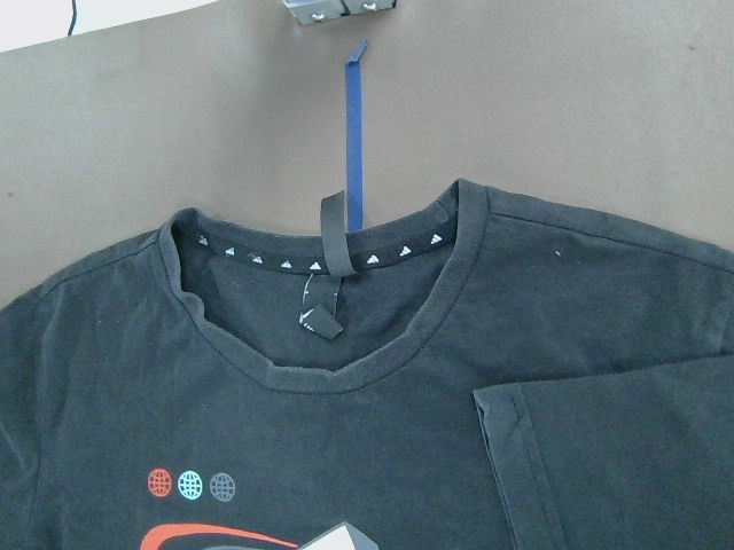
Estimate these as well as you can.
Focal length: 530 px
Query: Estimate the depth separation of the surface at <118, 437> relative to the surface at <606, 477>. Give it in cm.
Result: 8.4
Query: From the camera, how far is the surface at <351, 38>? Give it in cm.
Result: 33.0
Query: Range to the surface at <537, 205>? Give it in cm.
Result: 28.2
